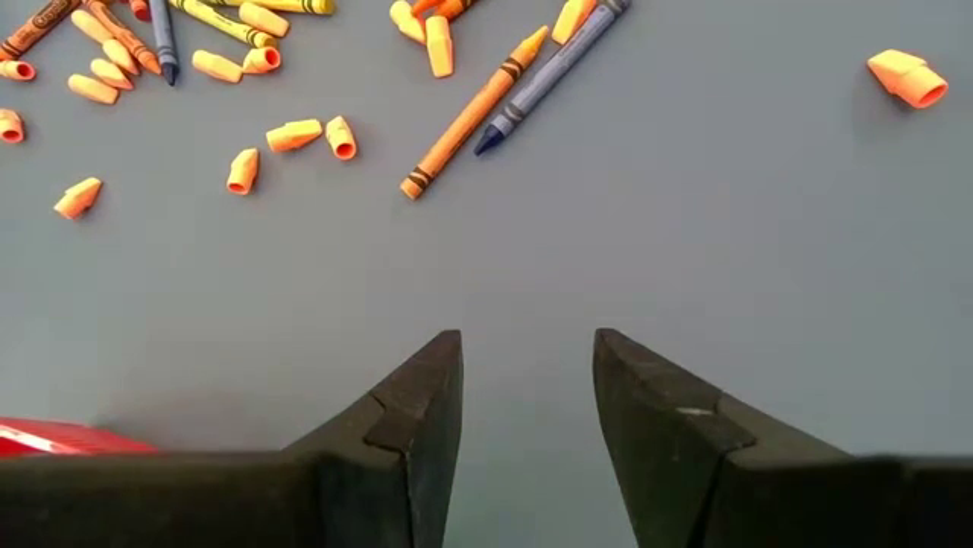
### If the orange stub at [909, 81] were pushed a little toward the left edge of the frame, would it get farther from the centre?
no

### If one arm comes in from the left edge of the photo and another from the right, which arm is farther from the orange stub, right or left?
left

